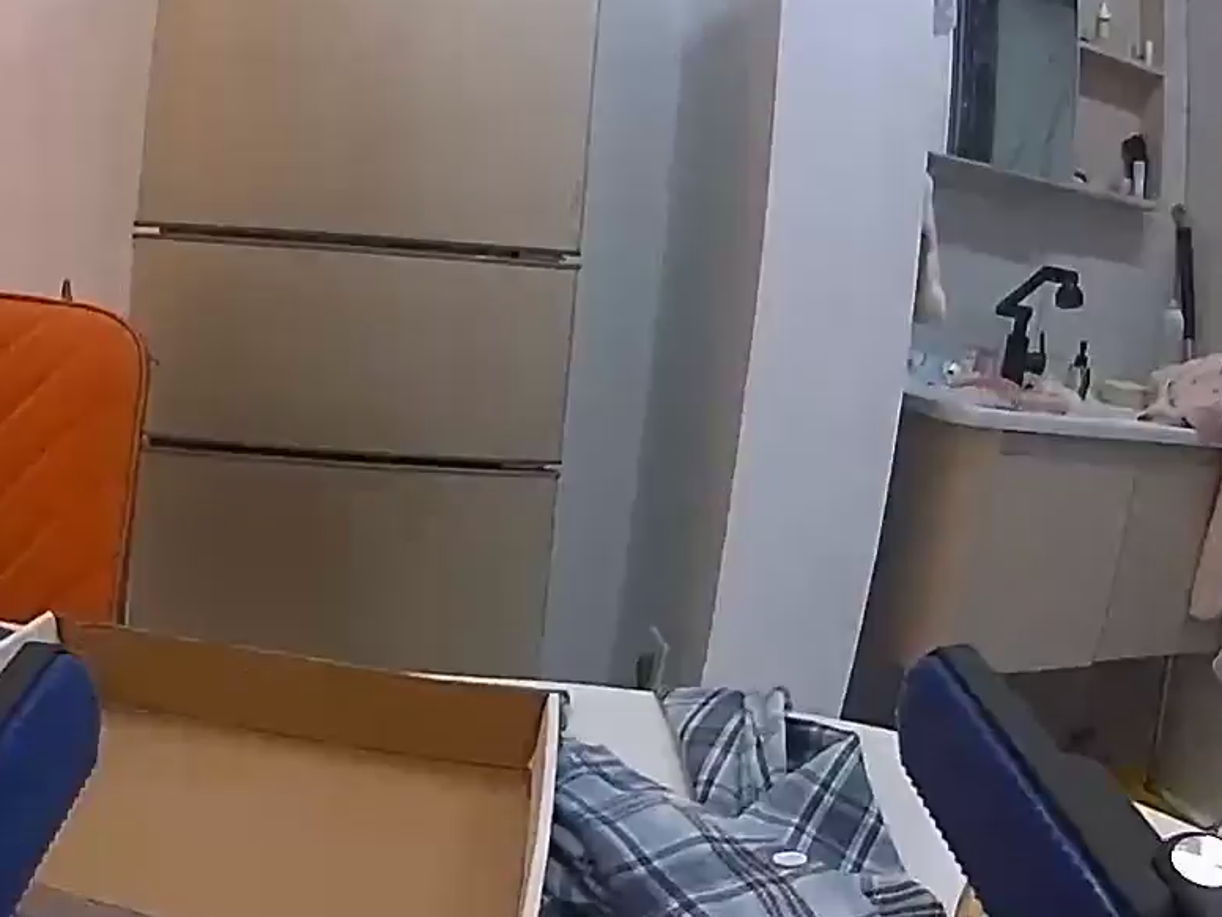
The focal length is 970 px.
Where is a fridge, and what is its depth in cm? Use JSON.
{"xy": [364, 134], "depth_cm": 106.3}
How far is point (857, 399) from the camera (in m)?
1.244
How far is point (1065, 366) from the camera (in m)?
1.701
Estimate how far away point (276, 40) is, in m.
1.039
